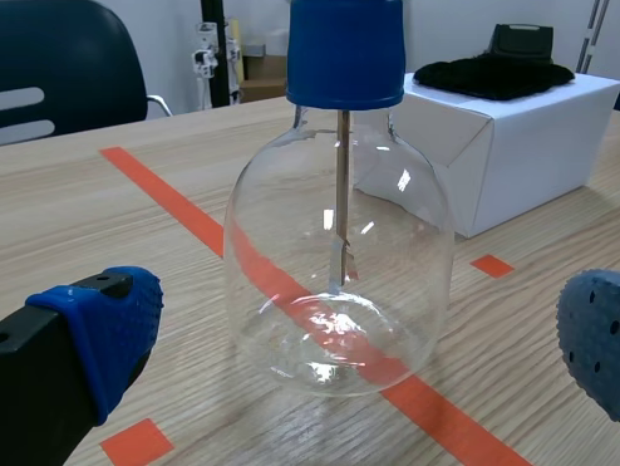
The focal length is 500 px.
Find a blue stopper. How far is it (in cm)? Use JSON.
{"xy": [347, 64], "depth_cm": 14.9}
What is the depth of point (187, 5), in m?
1.824
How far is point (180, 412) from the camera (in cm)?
19.3
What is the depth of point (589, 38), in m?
2.173
